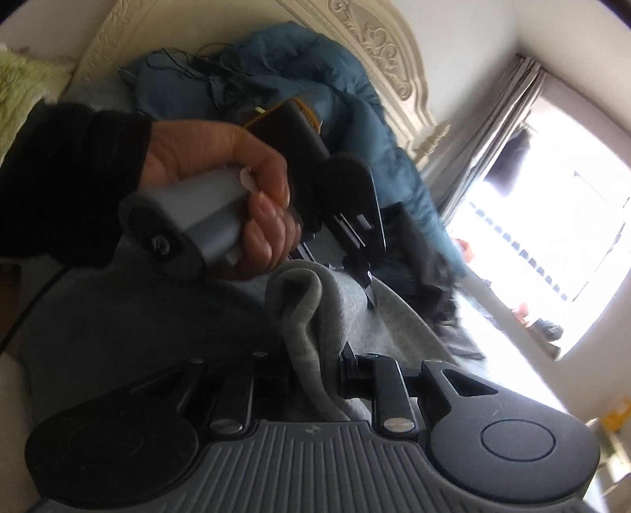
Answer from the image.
[request] Say how far pixel column 382, row 33 is from pixel column 280, row 439. I need it in meters.
[reply] roughly 1.35 metres
[request] Tell me the distance between the camera and pixel column 521, row 324. I need it in meters.
[reply] roughly 1.79 metres
[request] Say the depth of pixel column 420, row 101. I need it in meters.
[reply] roughly 1.31 metres
